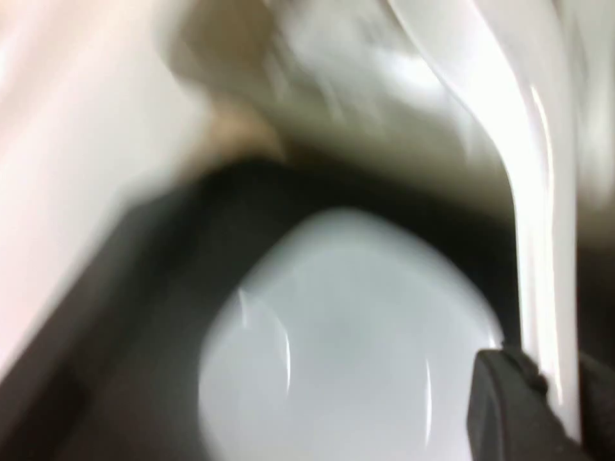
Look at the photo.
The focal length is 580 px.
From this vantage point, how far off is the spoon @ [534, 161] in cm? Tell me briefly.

Around 11 cm.

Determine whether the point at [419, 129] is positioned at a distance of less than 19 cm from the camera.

No

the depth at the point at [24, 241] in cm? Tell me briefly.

38 cm from the camera.

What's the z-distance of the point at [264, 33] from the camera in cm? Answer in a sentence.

Its depth is about 31 cm.

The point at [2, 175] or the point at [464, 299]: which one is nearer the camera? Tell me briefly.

The point at [464, 299], I think.

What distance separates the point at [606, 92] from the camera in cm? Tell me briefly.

26 cm from the camera.

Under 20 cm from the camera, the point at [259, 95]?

No

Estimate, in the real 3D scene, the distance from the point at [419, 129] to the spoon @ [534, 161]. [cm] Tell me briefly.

Estimated: 15 cm.

